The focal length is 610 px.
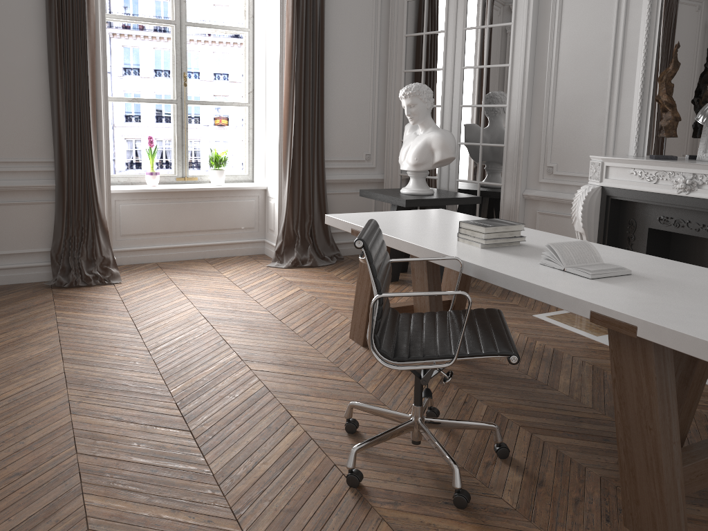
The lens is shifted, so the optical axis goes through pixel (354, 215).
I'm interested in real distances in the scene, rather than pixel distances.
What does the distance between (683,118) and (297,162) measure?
315 cm

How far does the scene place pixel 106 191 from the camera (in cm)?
504

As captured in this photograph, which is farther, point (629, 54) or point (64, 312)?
point (629, 54)

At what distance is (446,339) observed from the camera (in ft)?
7.46

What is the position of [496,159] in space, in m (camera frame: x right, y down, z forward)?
(1.22, -0.49, 5.26)

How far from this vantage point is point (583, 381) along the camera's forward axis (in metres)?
3.24

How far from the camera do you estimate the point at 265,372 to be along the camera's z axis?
325 cm

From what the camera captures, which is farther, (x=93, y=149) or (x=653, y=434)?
(x=93, y=149)

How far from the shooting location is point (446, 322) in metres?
2.47

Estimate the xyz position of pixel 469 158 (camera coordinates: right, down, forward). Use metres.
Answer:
(1.03, -0.51, 5.46)

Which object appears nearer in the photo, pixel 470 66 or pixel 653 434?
pixel 653 434

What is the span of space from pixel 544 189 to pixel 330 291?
1934 mm

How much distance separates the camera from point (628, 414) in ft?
6.64

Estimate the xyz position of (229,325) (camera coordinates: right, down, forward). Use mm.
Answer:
(-808, 712, 3978)

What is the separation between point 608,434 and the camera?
2.67m

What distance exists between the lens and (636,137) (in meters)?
4.34

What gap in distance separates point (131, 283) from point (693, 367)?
409 cm

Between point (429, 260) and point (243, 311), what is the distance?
205cm

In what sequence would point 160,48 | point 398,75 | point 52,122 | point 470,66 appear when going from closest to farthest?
point 52,122
point 470,66
point 398,75
point 160,48

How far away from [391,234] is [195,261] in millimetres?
3103

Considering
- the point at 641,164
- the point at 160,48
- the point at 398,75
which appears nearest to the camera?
the point at 641,164

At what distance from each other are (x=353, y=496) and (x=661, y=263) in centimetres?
164

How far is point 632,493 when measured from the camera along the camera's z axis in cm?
202
